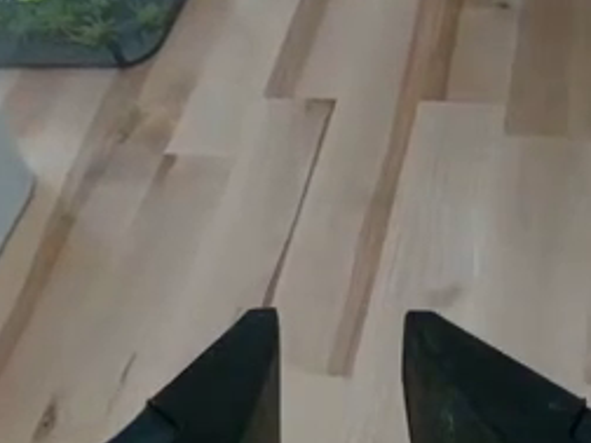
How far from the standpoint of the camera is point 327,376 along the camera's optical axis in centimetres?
31.2

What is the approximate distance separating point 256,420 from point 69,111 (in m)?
0.41

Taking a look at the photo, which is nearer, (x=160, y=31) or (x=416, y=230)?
(x=416, y=230)

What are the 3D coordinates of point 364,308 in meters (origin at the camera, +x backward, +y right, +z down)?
(-0.327, 0.029, 0.037)

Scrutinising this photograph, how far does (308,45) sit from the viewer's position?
0.44 metres

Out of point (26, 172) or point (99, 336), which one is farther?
point (26, 172)

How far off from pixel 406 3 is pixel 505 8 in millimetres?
56

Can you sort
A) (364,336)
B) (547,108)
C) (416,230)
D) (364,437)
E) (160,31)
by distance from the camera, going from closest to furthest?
(364,437)
(364,336)
(416,230)
(547,108)
(160,31)

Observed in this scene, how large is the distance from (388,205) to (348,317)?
0.06 metres

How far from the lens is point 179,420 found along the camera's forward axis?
7.1 centimetres

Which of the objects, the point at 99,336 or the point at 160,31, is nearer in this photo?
the point at 99,336

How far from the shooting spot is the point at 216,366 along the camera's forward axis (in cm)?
8.4

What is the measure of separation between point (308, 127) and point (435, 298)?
123 millimetres

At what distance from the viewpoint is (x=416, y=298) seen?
12.74 inches

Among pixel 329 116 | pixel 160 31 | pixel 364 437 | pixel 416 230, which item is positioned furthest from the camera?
pixel 160 31

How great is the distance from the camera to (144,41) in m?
0.46

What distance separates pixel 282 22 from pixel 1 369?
0.826 ft

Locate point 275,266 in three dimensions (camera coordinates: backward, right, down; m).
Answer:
(-0.351, -0.010, 0.020)

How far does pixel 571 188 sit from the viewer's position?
33.8cm

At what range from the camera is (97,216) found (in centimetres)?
39.6

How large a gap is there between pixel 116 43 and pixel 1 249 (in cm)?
14.3

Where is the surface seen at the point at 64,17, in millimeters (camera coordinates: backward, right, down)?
(-444, -137, -121)

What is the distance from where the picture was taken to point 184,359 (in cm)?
33.3
